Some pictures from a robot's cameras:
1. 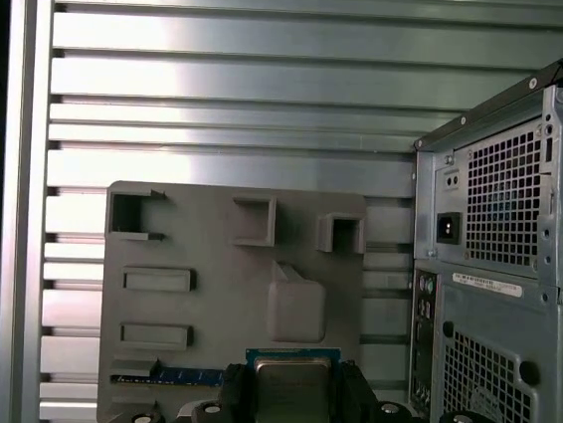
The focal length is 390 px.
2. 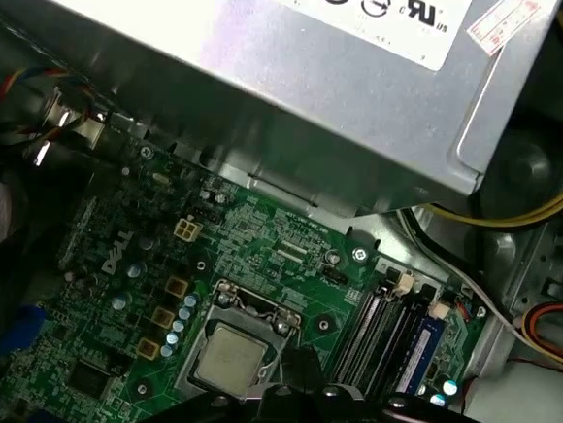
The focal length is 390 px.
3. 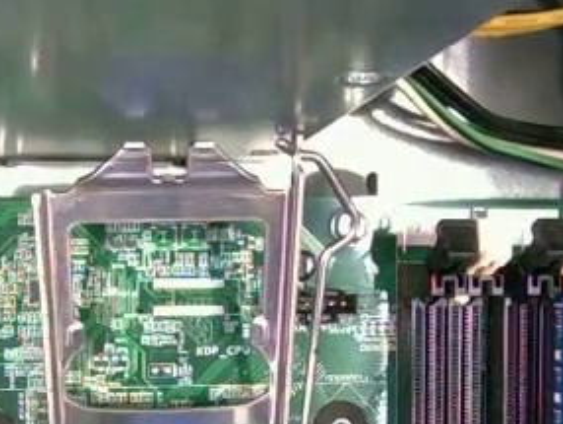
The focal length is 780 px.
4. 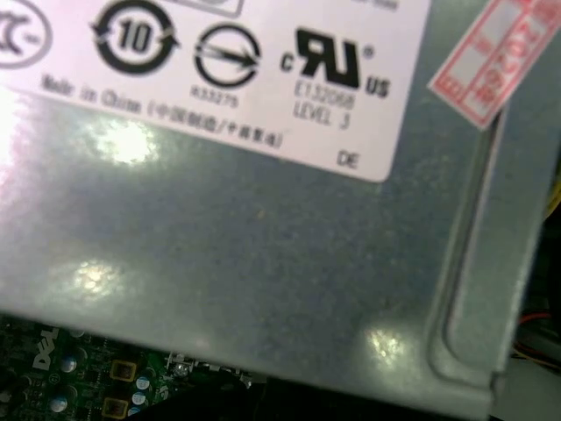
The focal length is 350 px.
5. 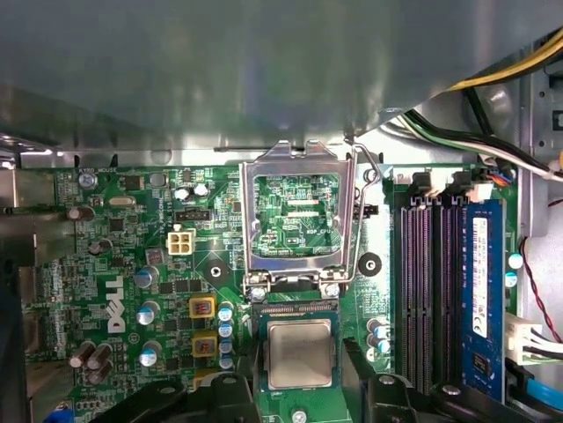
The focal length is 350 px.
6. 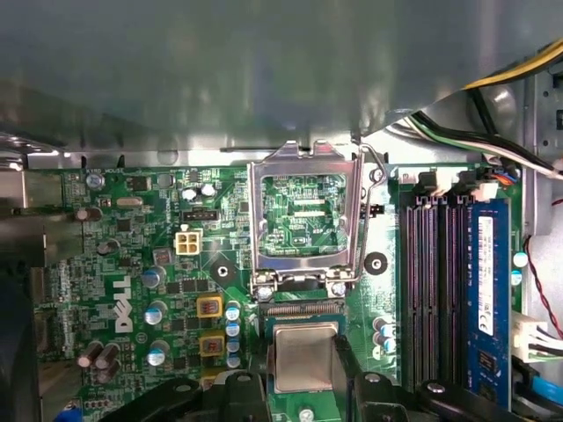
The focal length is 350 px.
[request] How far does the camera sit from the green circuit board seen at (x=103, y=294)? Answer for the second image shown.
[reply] The depth is 21.4 cm.
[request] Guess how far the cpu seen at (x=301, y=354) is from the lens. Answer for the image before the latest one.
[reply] The camera is 16.0 cm from the cpu seen at (x=301, y=354).
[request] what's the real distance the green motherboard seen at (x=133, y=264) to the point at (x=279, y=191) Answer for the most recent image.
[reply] It comes to 7.6 cm.
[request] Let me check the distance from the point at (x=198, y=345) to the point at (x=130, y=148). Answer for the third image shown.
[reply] Around 5.0 cm, point to point.
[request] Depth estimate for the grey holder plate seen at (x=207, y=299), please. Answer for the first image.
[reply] It's 32.5 cm away.
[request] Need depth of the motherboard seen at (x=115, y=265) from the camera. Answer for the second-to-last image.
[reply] About 15.8 cm.
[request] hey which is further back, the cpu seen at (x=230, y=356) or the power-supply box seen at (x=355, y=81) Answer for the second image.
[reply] Looks like the cpu.
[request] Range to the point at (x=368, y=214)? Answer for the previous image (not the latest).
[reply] Approximately 16.3 cm.
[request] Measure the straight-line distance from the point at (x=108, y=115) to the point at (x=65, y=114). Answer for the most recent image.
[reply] I'd say 1.1 cm.
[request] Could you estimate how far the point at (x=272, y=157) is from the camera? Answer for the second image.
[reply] About 13.7 cm.
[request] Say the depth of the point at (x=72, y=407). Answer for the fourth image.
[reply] Roughly 16.6 cm from the viewpoint.
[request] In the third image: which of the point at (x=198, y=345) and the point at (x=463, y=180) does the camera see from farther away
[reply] That's the point at (x=463, y=180).
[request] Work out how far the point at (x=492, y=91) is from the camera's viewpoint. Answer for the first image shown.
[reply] Roughly 35.5 cm.
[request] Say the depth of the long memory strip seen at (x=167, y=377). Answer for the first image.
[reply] Somewhere near 30.4 cm.
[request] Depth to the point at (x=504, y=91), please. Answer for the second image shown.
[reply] Around 7.4 cm.
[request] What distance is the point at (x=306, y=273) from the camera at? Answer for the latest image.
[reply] The point at (x=306, y=273) sits about 16.3 cm away.
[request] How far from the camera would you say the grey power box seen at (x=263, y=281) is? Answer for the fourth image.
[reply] The camera is 3.1 cm from the grey power box seen at (x=263, y=281).
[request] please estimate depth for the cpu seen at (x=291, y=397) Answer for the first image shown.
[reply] It's 14.4 cm away.
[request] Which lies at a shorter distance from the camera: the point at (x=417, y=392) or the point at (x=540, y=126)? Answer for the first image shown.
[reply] The point at (x=540, y=126), it seems.
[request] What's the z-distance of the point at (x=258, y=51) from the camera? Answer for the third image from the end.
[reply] About 3.1 cm.
